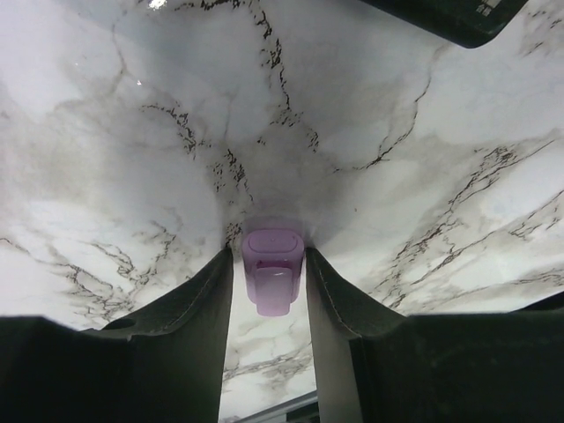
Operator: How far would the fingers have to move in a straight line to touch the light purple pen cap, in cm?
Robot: Approximately 2.0cm.
